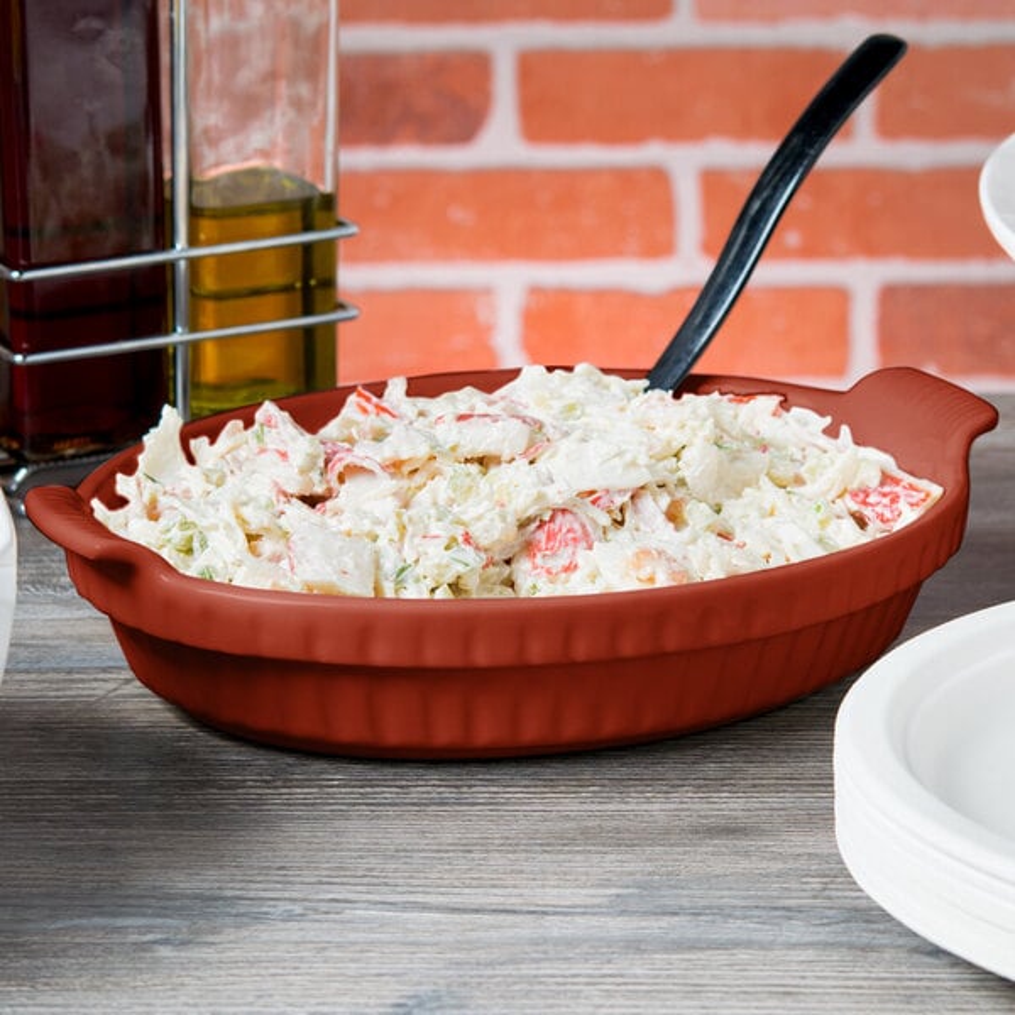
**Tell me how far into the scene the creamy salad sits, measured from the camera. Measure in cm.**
Looks like 97 cm.

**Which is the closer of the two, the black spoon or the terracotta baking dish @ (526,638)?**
That's the terracotta baking dish.

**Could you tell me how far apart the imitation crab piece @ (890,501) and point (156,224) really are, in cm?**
Roughly 35 cm.

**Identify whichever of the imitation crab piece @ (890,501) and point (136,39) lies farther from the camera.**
Point (136,39) is the more distant one.

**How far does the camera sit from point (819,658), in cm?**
Looks like 96 cm.

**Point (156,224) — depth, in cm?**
121 cm, roughly.

